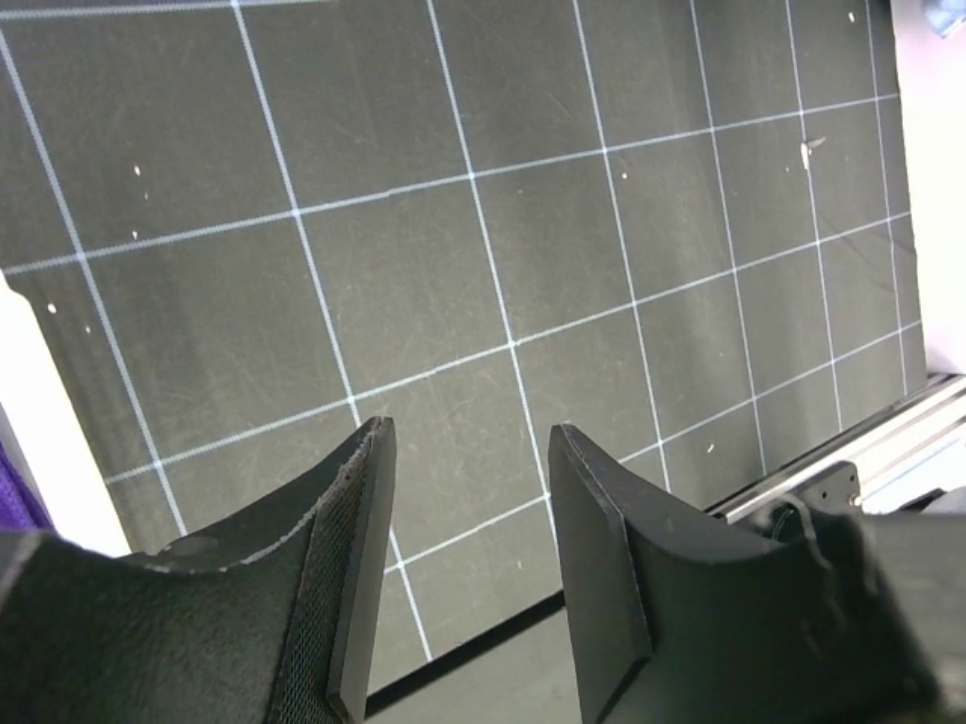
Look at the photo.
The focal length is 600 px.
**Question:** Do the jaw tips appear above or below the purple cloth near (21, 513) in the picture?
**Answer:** Above.

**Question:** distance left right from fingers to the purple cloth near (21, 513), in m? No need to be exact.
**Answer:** Left 0.20 metres.

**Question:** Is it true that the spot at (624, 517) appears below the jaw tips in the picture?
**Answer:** Yes.

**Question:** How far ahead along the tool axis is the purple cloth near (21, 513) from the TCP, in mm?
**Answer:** About 34 millimetres.

